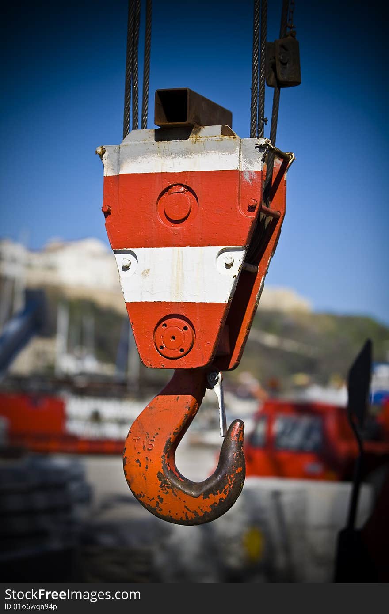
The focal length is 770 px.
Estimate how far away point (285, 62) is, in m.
3.057
